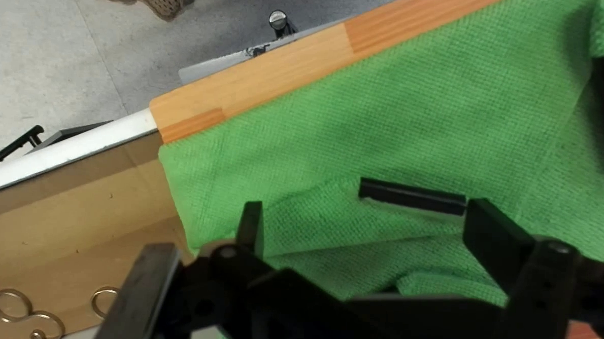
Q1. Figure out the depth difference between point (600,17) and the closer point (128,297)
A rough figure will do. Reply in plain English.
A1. The extra depth of point (600,17) over point (128,297) is 4cm.

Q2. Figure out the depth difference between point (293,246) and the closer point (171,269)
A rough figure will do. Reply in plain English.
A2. The extra depth of point (293,246) over point (171,269) is 8cm.

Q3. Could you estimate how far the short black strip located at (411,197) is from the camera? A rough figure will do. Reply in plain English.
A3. The short black strip located at (411,197) is at a depth of 17cm.

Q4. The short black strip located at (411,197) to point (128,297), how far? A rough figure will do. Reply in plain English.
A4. Going straight from the short black strip located at (411,197) to point (128,297) covers 12cm.

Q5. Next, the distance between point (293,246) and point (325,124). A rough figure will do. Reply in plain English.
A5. In the real scene, point (293,246) and point (325,124) are separated by 6cm, point to point.

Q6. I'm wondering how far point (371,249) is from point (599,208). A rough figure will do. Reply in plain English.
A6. The vector from point (599,208) to point (371,249) has a length of 10cm.

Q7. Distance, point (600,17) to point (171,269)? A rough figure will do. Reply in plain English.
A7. The distance of point (600,17) from point (171,269) is about 17cm.

